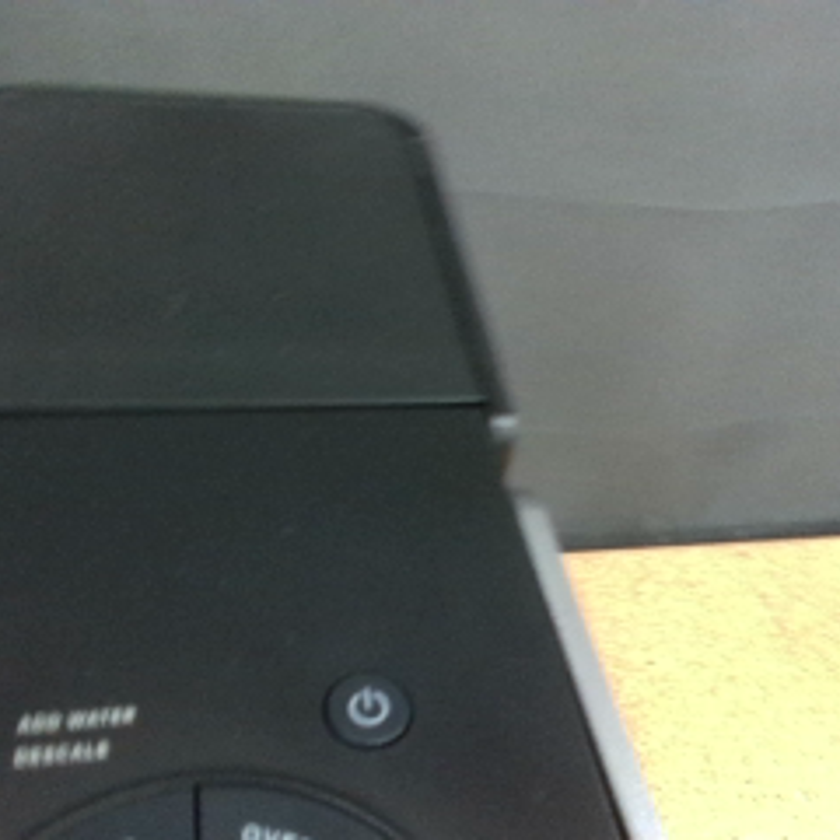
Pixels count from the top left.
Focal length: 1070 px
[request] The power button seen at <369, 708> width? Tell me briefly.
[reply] 0.5 inches, roughly.
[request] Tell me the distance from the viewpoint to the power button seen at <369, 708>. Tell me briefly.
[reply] I'd say 5.9 inches.
